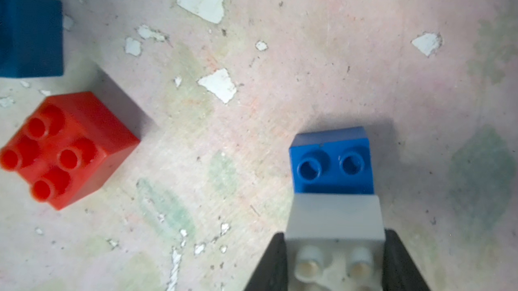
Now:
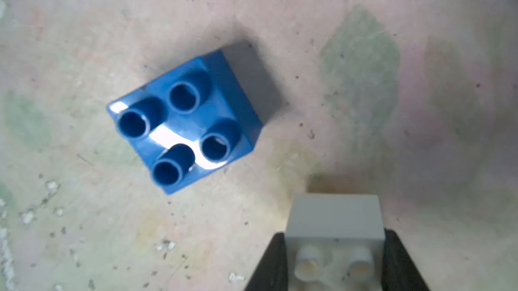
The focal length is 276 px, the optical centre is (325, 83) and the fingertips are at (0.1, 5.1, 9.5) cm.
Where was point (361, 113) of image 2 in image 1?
[478, 210]
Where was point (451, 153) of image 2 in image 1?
out of view
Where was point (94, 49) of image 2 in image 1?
[285, 129]
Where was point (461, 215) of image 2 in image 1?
out of view
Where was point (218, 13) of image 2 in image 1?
[381, 116]
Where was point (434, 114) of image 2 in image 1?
out of view
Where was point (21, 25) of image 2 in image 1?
[242, 105]
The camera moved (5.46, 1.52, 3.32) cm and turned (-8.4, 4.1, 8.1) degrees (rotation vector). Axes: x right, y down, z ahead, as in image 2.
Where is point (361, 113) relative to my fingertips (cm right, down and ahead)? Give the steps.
Same point in image 1: (478, 210)
Lens distortion: small
Corrected for the turn = (478, 210) rotated by (8.4, -4.1, -8.1) degrees = (459, 141)
Parallax in x = 459 − 361 = 98 px
Pixels from centre = 459 − 325 = 134 px
Depth = (focal length × move right − pixels from centre × move ahead) ÷ parallax = (276 × 5.46 − 134 × 3.32) ÷ 98 = (1506.96 − 444.88) ÷ 98 = 1062.08 ÷ 98 = 10.8 cm
Right of the camera = (x − centre x) × depth ÷ focal length = (361 − 325) × 10.8 ÷ 276 = 1.4 cm
Down from the camera = (y − centre y) × depth ÷ focal length = (113 − 83) × 10.8 ÷ 276 = 1.2 cm
From the fingertips = (right, down, depth) − fingertips = (1.4, 1.2, 10.8) − (0.1, 5.1, 9.5) = (1.3, -3.9, 1.3) cm
Is that point where the fingertips would close? no
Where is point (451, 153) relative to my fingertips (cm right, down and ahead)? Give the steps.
Same point in image 1: out of view, so can't triangulate
Depth ≈ 11.7 cm
Right of the camera ≈ 5.3 cm
Down from the camera ≈ 2.8 cm
From the fingertips = (right, down, depth) − fingertips = (5.3, 2.8, 11.7) − (0.1, 5.1, 9.5) = (5.2, -2.3, 2.2) cm
Is that point where the fingertips would close? no
